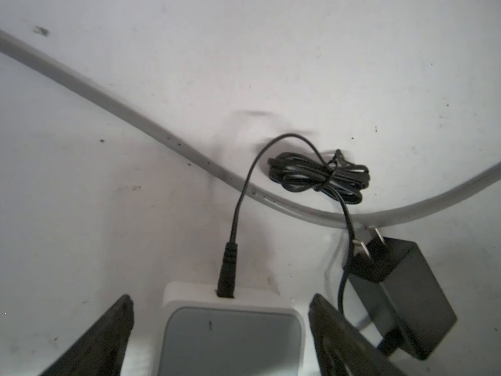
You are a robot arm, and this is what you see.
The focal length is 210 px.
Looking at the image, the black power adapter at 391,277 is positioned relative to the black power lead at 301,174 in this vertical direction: down.
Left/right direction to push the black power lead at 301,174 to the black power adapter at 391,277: right.
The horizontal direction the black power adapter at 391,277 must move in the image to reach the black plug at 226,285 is left.
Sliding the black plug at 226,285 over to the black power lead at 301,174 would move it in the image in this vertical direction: up.
